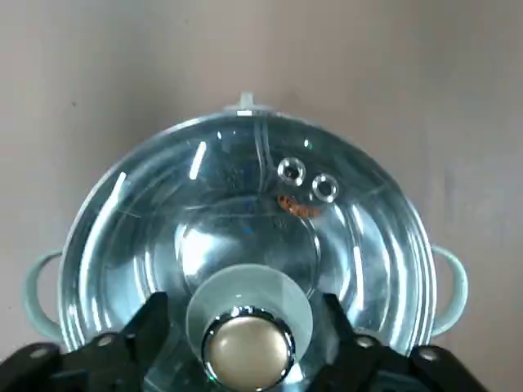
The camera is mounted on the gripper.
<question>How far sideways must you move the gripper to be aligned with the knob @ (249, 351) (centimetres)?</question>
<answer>The off-center distance of the knob @ (249, 351) from the gripper centerline is 0.2 cm to the right.</answer>
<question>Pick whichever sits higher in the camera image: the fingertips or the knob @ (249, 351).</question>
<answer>The fingertips are higher in the camera image.</answer>
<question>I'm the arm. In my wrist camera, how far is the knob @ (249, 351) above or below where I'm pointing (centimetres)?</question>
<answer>Viewed through the wrist-mounted camera, the knob @ (249, 351) is displaced vertically from the gripper's boresight by 1.9 cm down.</answer>
